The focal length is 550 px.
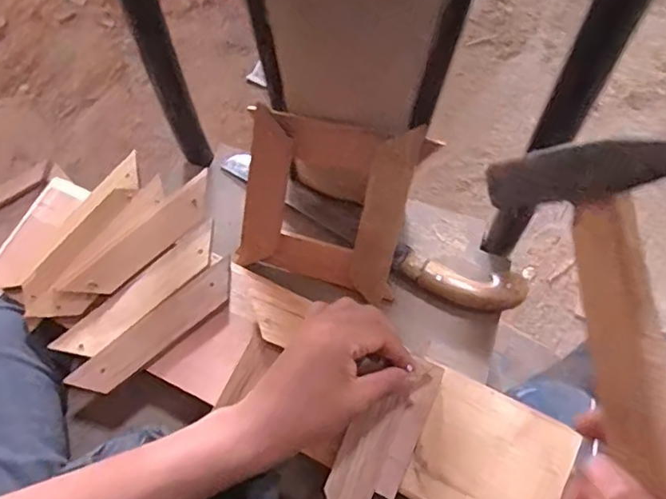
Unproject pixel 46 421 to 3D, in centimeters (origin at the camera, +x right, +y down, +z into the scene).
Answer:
(-23.6, 14.1, 45.7)

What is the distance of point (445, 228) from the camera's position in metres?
0.564

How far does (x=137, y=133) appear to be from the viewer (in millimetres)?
1094

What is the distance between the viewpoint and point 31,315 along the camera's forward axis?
1.616ft

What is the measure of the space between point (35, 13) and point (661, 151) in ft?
4.586

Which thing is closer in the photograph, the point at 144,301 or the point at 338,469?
the point at 338,469

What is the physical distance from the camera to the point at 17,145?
113.9cm

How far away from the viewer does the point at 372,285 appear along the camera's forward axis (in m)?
0.503

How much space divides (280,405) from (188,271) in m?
0.177

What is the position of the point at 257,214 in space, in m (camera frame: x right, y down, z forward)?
(-0.071, -0.033, 0.521)

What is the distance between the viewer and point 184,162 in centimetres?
60.8

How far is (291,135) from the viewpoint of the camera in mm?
496

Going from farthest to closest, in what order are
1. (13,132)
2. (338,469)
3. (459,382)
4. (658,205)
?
(13,132) > (658,205) > (459,382) > (338,469)

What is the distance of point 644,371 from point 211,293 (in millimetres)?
371

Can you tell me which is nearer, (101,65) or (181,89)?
(181,89)

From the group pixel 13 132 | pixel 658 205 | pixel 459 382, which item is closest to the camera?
pixel 459 382

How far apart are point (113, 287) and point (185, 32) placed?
2.725 feet

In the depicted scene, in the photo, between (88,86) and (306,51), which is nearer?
(306,51)

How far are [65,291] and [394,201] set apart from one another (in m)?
0.301

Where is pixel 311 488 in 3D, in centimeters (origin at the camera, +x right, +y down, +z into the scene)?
(-1.8, 19.8, 46.2)

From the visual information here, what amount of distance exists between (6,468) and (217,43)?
0.959m

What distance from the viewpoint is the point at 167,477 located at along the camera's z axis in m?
0.345

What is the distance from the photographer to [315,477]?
464mm
